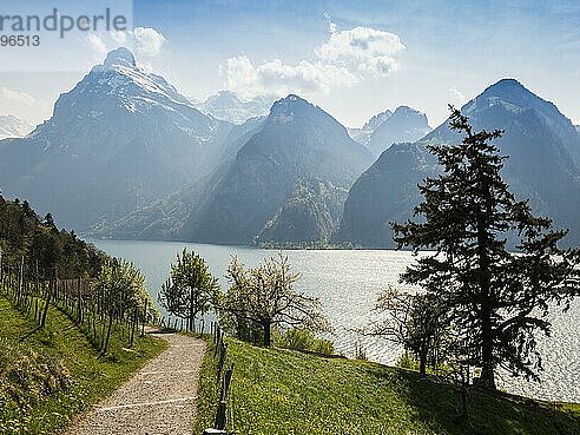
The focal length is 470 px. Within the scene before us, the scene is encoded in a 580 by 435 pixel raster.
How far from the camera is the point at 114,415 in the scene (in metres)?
21.6

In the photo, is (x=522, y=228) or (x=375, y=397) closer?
(x=375, y=397)

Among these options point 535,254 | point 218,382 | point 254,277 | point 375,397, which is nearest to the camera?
point 218,382

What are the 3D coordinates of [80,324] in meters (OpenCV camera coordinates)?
(-15.99, 8.23, 36.69)

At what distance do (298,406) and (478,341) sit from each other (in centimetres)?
2215

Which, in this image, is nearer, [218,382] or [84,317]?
[218,382]

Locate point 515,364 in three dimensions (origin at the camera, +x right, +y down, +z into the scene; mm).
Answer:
(18446, 12040, 37639)

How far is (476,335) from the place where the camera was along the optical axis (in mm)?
39628

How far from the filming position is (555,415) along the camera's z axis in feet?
117

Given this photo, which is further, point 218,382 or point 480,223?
point 480,223

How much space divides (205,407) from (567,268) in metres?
31.3

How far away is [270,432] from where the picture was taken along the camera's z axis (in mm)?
17476

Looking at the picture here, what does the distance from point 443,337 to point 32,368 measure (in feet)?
166

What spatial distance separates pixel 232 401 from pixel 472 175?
29.0 metres

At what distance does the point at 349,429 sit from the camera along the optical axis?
19684 millimetres

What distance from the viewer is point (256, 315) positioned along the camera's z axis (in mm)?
66533

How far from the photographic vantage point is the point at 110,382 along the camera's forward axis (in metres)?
27.6

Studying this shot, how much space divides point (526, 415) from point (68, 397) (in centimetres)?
3088

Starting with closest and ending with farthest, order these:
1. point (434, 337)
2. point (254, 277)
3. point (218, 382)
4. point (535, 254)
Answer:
point (218, 382) < point (535, 254) < point (434, 337) < point (254, 277)

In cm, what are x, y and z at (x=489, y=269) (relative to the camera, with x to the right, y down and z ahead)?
(1690, 439, 3910)

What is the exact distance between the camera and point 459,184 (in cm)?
4067

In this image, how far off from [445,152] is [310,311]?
33.6 meters

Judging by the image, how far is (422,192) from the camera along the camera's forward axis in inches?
1644
